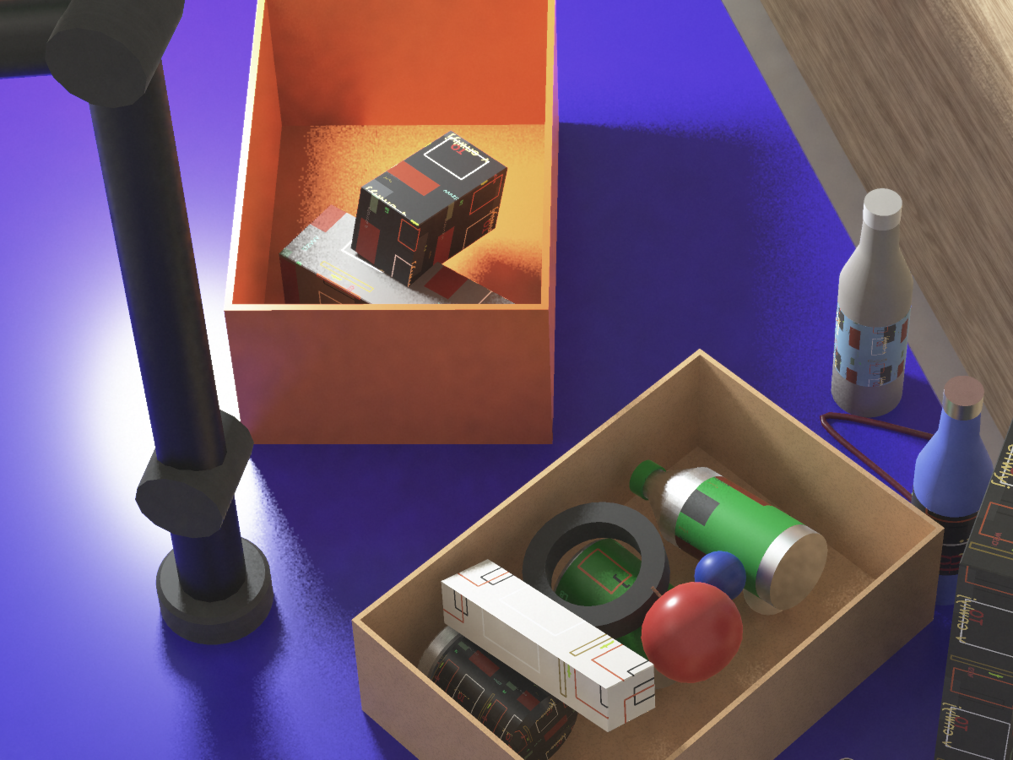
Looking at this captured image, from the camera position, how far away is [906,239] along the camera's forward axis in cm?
373.7

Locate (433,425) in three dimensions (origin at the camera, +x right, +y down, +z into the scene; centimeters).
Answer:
(-6.1, 3.8, 262.9)

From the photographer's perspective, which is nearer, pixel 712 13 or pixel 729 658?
pixel 729 658

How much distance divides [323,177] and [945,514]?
712 millimetres

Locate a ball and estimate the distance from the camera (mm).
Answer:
(722, 572), 2416 mm

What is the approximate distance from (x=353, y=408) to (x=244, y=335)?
12.3 cm

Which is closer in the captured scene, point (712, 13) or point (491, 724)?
point (491, 724)

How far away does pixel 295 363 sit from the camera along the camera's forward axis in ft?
8.442

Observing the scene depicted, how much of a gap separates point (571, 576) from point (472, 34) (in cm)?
57.3

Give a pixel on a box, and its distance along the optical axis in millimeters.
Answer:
[549, 645], 2330 millimeters

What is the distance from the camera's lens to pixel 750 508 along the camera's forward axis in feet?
8.067

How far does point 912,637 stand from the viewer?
2503 mm

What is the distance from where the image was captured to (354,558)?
8.442 feet

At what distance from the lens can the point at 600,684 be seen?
2282mm

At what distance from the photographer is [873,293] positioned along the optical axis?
8.336ft

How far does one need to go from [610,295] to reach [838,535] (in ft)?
1.106

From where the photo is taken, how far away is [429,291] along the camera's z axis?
104.72 inches

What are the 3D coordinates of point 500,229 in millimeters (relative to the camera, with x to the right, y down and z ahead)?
(-6, -134, 2801)

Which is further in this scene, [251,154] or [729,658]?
[251,154]
